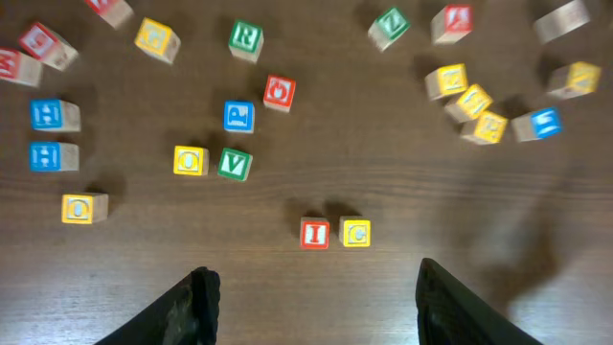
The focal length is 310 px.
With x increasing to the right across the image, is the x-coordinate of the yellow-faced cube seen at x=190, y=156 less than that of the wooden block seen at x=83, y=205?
no
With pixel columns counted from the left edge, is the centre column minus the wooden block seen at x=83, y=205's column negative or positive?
positive
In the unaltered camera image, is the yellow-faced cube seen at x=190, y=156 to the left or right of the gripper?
left
